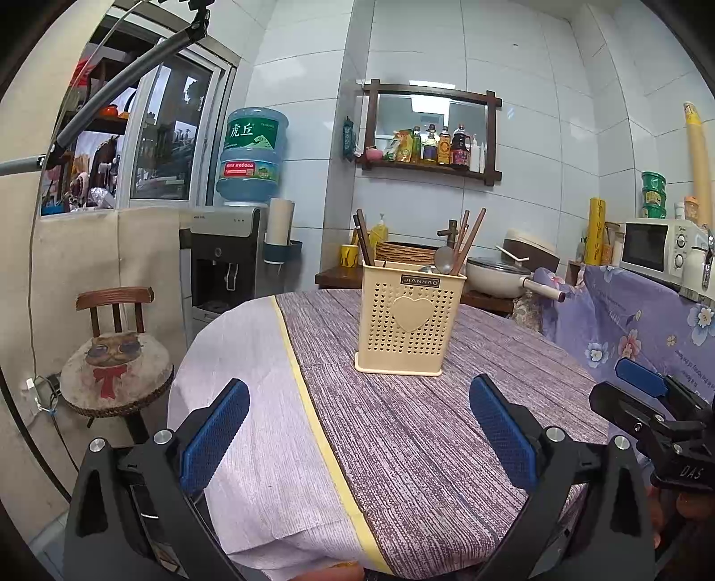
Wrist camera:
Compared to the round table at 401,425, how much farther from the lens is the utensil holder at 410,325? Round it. 3 inches.
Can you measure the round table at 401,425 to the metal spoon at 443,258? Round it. 9 inches.
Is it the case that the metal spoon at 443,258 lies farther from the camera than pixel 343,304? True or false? False.
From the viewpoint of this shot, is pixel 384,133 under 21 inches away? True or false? False.
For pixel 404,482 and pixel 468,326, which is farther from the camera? Pixel 468,326.
